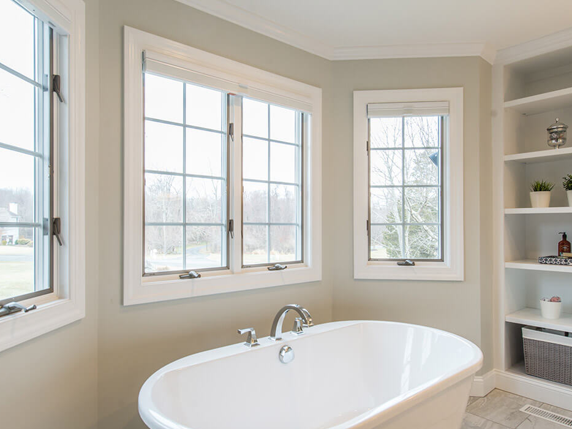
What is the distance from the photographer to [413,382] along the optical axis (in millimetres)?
2244

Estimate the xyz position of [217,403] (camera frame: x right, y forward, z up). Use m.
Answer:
(-0.31, 1.74, -0.86)

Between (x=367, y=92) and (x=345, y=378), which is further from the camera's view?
(x=367, y=92)

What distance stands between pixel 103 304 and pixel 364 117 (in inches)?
83.9

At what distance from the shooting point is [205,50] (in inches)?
87.3

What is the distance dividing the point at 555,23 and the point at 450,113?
809mm

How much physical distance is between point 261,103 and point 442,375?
189 cm

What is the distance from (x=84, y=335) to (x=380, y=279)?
1972 mm

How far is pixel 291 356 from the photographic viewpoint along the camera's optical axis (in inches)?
80.9

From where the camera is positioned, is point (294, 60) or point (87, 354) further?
point (294, 60)

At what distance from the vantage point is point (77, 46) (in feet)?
5.42

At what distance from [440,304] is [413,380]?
2.49ft

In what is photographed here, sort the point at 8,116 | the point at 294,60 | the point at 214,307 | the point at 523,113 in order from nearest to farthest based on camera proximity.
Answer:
the point at 8,116
the point at 214,307
the point at 294,60
the point at 523,113

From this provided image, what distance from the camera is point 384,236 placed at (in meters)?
2.92

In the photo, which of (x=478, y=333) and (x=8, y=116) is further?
(x=478, y=333)

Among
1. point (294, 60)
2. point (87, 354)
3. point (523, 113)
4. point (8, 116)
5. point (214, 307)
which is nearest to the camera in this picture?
point (8, 116)

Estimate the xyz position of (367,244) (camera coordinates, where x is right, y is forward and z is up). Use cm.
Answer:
(61, 287, -23)

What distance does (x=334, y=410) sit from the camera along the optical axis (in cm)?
218

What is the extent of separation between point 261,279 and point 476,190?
1.69 meters

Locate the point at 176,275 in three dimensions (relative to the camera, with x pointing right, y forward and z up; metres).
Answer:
(-0.61, 2.12, -0.34)

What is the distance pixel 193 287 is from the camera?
213cm

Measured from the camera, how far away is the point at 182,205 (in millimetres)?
2172

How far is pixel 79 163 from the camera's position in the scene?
1.66 metres
